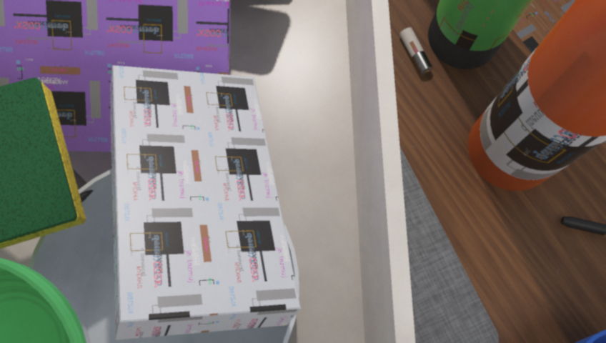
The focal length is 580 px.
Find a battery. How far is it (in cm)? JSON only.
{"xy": [416, 51], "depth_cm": 59.4}
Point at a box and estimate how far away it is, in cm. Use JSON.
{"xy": [194, 207], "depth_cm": 37.9}
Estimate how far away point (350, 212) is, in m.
0.555
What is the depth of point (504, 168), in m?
0.525
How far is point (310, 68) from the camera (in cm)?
59.9
